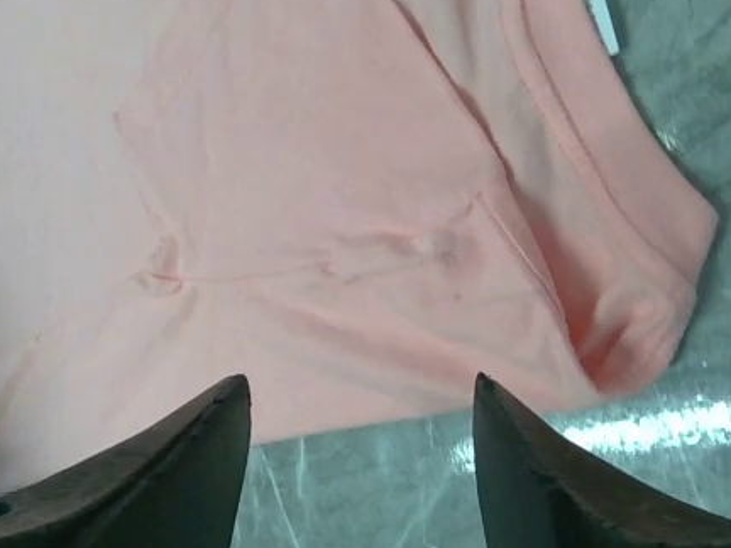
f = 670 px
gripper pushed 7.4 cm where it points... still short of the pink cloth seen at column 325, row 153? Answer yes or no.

yes

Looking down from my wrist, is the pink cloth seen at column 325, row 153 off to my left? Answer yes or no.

yes

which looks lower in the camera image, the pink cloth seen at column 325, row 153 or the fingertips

the fingertips

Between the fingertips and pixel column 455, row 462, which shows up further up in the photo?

the fingertips

